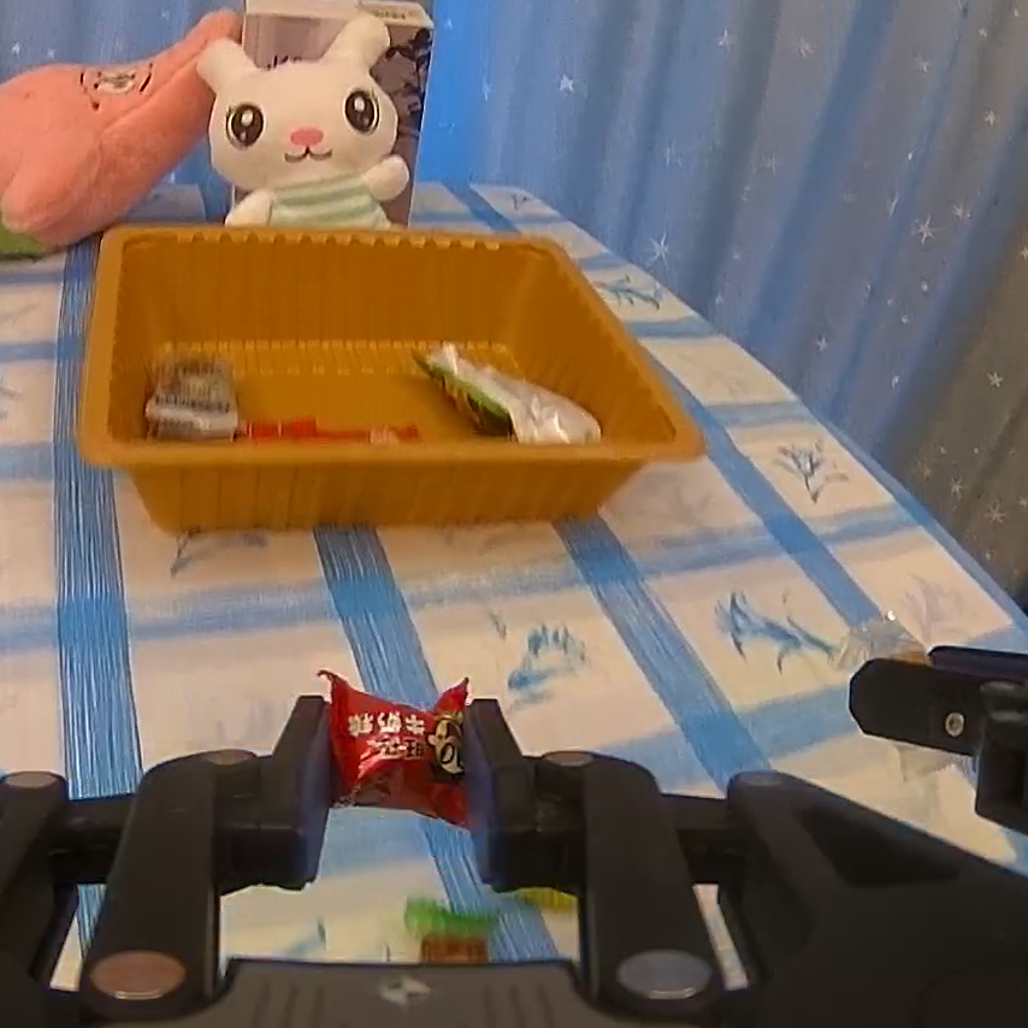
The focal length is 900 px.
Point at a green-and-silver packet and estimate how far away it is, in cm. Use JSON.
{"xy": [512, 396], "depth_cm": 46.1}
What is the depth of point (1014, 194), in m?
0.898
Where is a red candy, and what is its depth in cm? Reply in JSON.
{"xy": [400, 754], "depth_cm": 14.1}
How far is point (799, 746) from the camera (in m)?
0.334
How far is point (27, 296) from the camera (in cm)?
54.7
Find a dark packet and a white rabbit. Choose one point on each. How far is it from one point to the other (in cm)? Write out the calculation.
Dark packet: at (189, 396), depth: about 40.8 cm
White rabbit: at (313, 137), depth: about 52.7 cm
Difference across the image: about 18.3 cm
Depth difference = 52.7 - 40.8 = 11.9 cm
Straight-line distance = sqrt(difference across the image^2 + depth difference^2) = sqrt(18.3^2 + 11.9^2) = 21.8 cm
